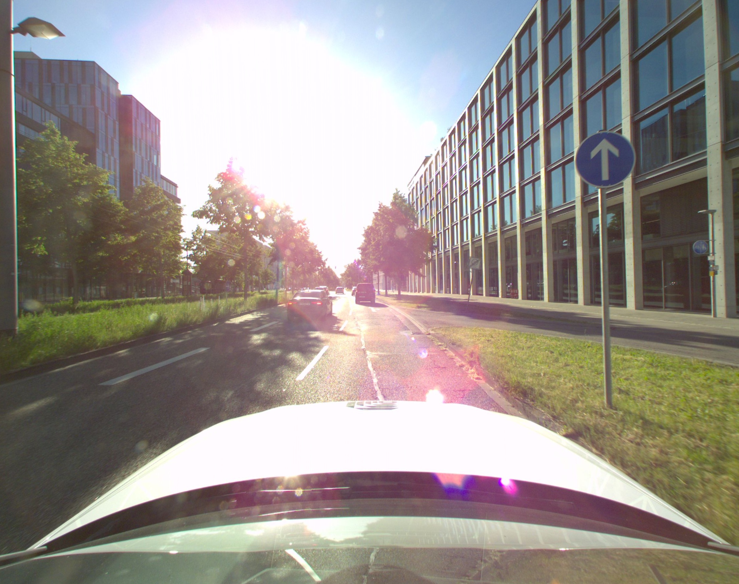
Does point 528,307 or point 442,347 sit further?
point 528,307

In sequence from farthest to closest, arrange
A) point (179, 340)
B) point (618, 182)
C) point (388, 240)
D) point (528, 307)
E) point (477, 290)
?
1. point (477, 290)
2. point (388, 240)
3. point (528, 307)
4. point (179, 340)
5. point (618, 182)

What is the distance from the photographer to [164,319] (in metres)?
9.70

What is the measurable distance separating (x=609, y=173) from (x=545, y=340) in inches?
211

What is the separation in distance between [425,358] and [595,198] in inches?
817

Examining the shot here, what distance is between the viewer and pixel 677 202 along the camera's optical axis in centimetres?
1700

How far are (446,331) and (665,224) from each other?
1713 centimetres

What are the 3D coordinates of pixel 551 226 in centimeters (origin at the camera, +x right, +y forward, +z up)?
(1459, 2496, 521)

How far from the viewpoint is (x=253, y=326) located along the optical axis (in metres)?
11.9

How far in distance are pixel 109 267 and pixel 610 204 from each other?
164 ft

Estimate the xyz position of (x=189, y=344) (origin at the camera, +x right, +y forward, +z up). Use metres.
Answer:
(-4.82, 8.31, -1.38)

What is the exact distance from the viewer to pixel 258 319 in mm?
14441

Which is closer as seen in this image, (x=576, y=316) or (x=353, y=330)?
(x=353, y=330)

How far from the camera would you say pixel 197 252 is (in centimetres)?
4002

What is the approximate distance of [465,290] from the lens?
4377 cm

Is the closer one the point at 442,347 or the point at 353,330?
the point at 442,347

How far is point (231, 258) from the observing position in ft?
165

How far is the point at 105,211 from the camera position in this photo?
2066 centimetres

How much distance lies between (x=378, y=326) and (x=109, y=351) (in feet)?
26.3

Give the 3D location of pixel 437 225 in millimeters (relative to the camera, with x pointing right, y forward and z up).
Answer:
(11946, 54811, 11559)

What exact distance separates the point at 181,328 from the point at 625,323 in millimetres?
16588

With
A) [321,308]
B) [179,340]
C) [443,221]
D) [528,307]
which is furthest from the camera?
[443,221]

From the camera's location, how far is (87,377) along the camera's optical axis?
534cm
